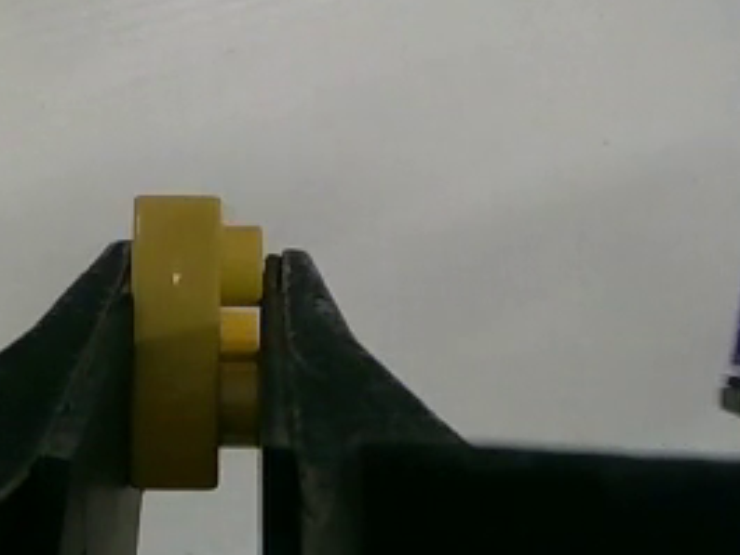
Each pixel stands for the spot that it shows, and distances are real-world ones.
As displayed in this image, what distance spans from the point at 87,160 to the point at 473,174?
0.128 meters

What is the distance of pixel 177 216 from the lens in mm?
115

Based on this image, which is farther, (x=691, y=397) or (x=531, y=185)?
(x=691, y=397)

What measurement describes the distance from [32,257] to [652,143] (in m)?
0.220

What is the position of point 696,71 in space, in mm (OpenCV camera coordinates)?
(115, -74, 398)

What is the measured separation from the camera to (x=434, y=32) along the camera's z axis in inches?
13.49

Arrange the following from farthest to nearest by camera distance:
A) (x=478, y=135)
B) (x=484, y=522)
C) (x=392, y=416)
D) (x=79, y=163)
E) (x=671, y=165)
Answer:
(x=671, y=165) → (x=478, y=135) → (x=79, y=163) → (x=392, y=416) → (x=484, y=522)

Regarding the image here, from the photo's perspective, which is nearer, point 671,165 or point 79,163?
point 79,163

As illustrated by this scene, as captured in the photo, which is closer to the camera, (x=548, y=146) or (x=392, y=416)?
(x=392, y=416)

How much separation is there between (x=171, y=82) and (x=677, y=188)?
0.194m

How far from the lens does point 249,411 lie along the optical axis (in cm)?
12.0

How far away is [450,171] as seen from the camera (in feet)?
1.167

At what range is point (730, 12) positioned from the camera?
401 millimetres

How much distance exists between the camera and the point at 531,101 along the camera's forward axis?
36.6 centimetres

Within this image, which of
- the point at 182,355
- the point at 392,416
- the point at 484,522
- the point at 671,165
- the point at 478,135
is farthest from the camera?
the point at 671,165

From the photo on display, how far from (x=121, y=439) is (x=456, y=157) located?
0.254 meters

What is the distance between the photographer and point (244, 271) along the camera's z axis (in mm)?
122

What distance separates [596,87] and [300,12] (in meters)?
0.114

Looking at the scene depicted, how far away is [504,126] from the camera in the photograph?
36.2cm

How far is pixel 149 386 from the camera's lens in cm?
11.7

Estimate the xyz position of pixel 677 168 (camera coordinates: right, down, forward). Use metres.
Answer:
(0.108, -0.040, 0.402)

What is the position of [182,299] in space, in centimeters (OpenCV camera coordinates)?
(-2.0, 0.2, 11.5)

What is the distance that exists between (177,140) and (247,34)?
0.123ft
